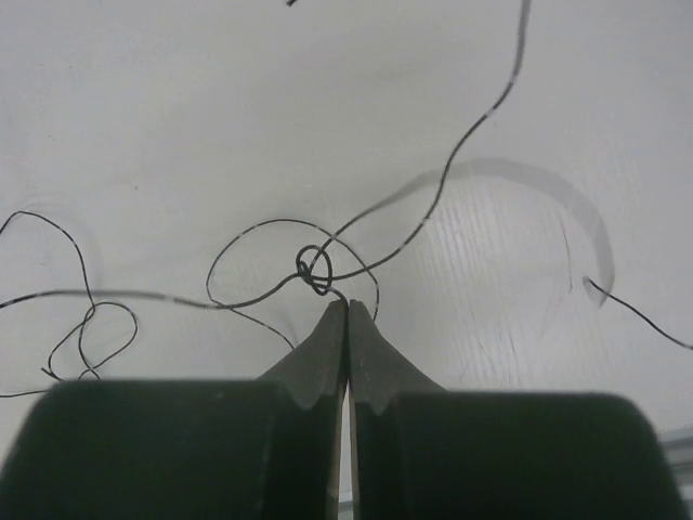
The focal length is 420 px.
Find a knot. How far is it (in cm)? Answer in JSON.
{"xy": [321, 284], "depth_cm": 32.3}
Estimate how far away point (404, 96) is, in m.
0.32
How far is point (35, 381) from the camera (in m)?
0.34
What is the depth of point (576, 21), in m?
0.31
